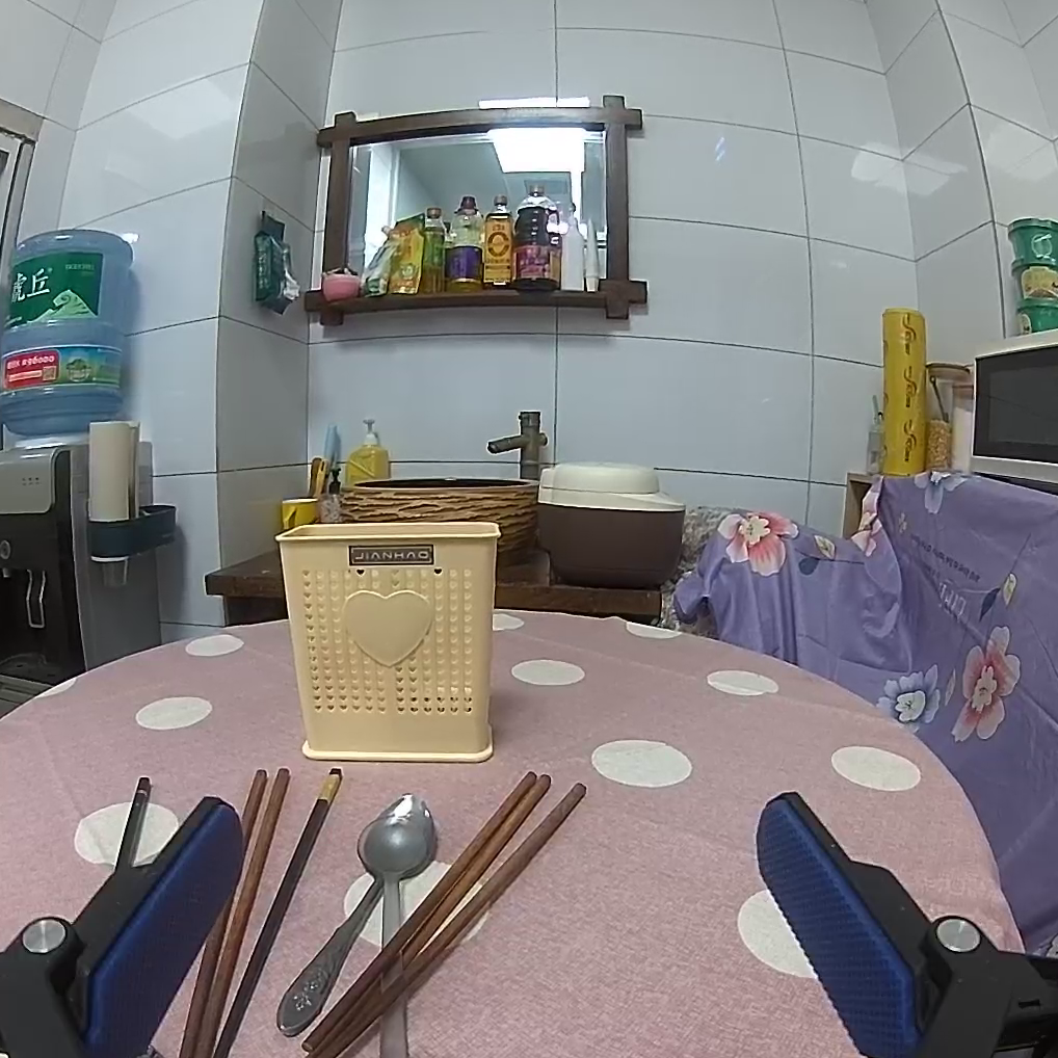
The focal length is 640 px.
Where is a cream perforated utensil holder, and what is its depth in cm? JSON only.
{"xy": [401, 640], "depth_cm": 40.8}
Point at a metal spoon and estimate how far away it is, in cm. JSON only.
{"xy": [396, 841], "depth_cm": 30.9}
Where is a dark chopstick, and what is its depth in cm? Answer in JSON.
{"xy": [279, 913], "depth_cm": 26.7}
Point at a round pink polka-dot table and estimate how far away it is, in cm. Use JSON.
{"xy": [656, 1038], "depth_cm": 19.9}
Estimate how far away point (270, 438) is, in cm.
128.4
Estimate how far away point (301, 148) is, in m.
1.164
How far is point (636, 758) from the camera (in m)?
0.437
